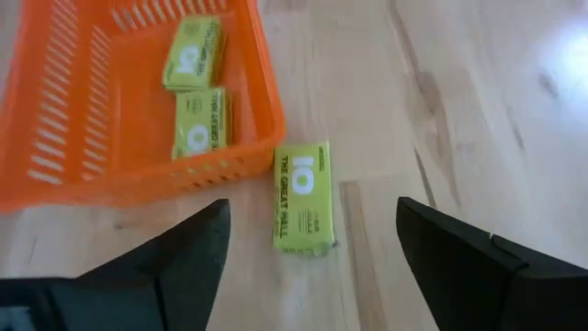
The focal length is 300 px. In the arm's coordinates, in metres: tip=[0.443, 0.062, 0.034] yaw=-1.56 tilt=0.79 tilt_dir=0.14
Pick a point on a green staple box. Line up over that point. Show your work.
Green staple box: pixel (303, 223)
Where the gripper would land: (324, 232)
Offset right in the picture ≈ -0.010 m
Offset up in the picture ≈ 0.004 m
Picture right, in the arm's axes = (cos(yaw), sin(yaw)) = (cos(-1.56), sin(-1.56)) = (0.011, -1.000)
Picture up, in the arm's axes = (-sin(yaw), cos(yaw)) = (1.000, 0.011)
Move = offset right × picture right + offset up × picture up = -0.010 × (0.011, -1.000) + 0.004 × (1.000, 0.011) = (0.004, 0.010) m
Goal = tip + move = (0.443, 0.062) + (0.004, 0.010) = (0.447, 0.072) m
Distance to move = √(0.004² + 0.010²) = 0.011 m
Lined up to begin with (within 0.02 m)? 0.011 < 0.02, so yes
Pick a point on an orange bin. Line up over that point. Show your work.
Orange bin: pixel (88, 109)
Where the gripper would land: (324, 232)
Offset right in the picture ≈ -0.130 m
Offset up in the picture ≈ 0.069 m
Picture right, in the arm's axes = (cos(yaw), sin(yaw)) = (cos(-1.56), sin(-1.56)) = (0.011, -1.000)
Picture up, in the arm's axes = (-sin(yaw), cos(yaw)) = (1.000, 0.011)
Move = offset right × picture right + offset up × picture up = -0.130 × (0.011, -1.000) + 0.069 × (1.000, 0.011) = (0.068, 0.131) m
Goal = tip + move = (0.443, 0.062) + (0.068, 0.131) = (0.511, 0.193) m
Distance to move = √(0.068² + 0.131²) = 0.148 m
Lined up to begin with (within 0.02 m)? 0.148 ≥ 0.02, so no
